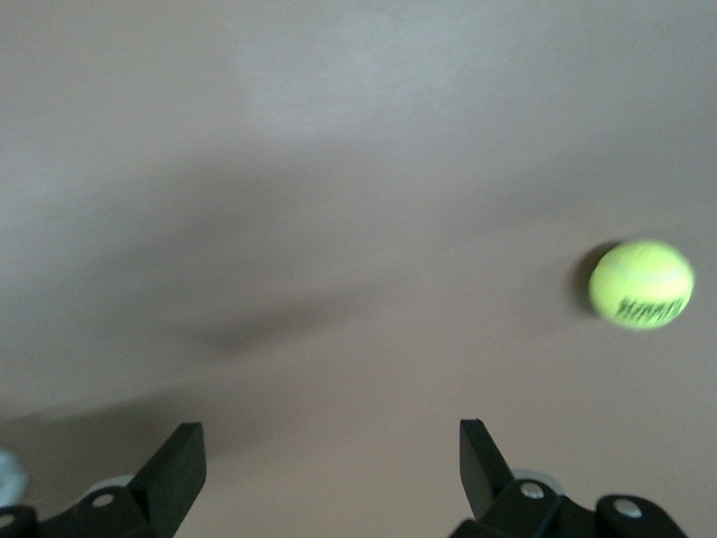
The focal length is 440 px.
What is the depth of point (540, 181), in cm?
34.3
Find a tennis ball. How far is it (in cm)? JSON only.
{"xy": [641, 286], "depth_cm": 32.1}
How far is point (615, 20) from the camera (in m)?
0.31
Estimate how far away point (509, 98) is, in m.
0.32
